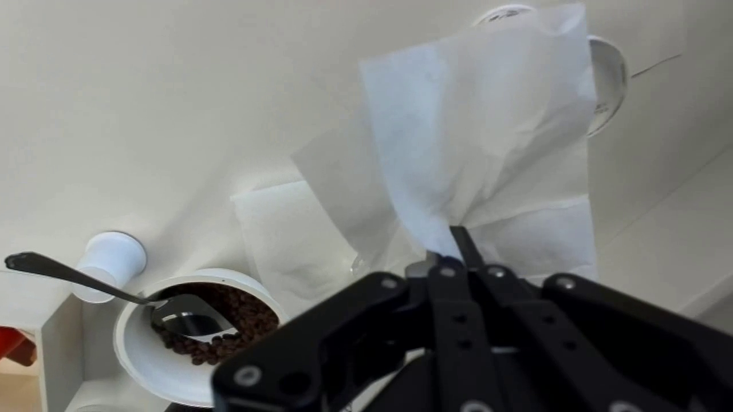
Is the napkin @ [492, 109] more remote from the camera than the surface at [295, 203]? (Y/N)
N
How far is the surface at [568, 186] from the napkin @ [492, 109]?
44mm
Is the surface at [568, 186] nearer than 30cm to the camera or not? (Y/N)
Y
